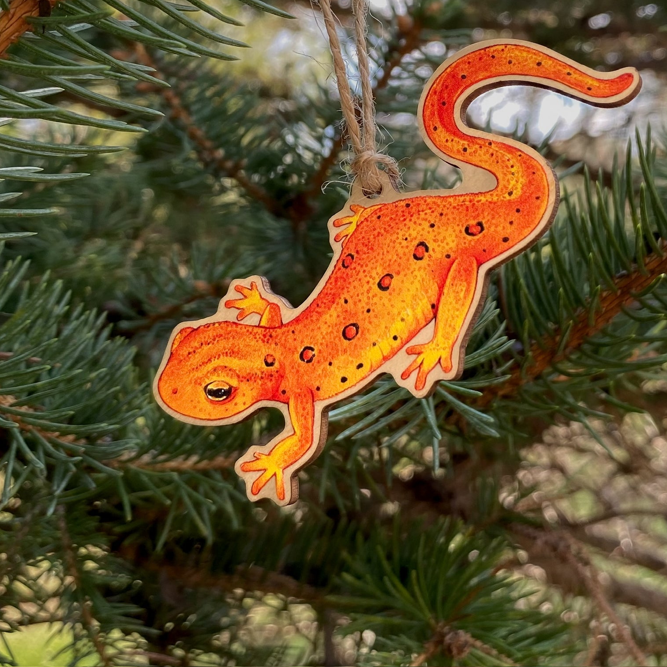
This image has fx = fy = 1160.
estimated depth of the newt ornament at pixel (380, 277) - 17.1 cm
